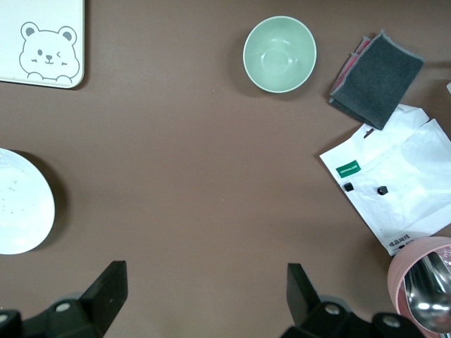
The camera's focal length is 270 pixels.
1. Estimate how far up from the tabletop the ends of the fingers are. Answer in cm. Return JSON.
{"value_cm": 38.6}
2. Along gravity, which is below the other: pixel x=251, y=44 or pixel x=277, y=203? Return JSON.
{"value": "pixel x=277, y=203"}
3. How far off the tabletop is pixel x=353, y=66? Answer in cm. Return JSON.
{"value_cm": 2.0}
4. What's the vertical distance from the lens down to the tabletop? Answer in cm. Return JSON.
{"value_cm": 53.5}
